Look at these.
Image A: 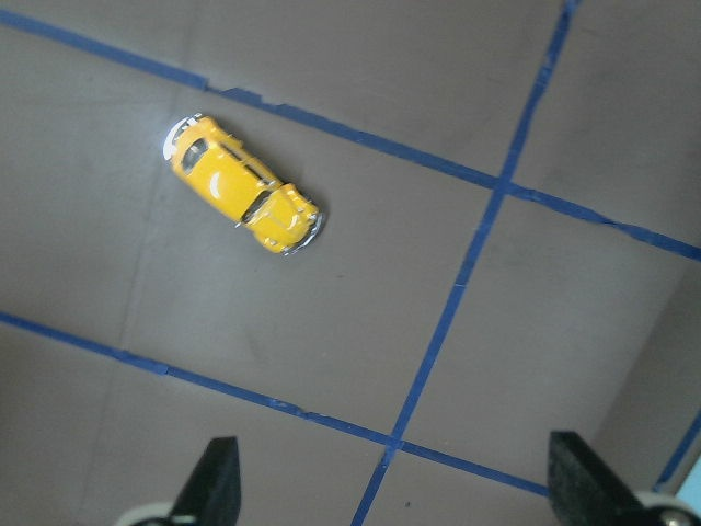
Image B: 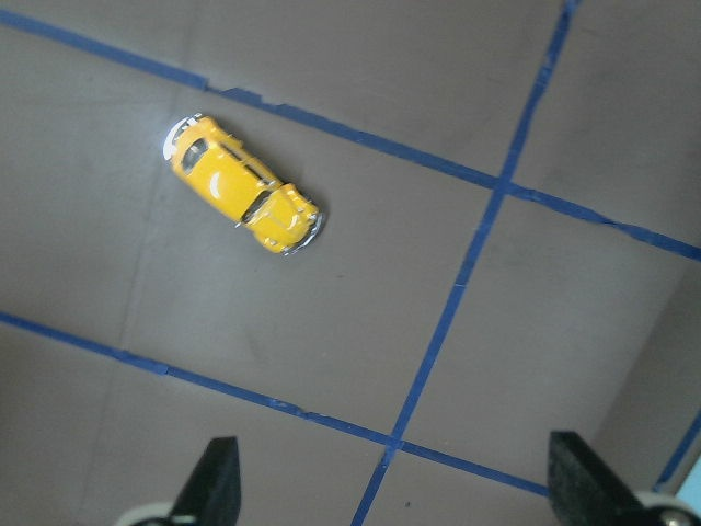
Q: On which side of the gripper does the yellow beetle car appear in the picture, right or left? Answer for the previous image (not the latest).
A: left
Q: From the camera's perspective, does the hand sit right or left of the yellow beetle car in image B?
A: right
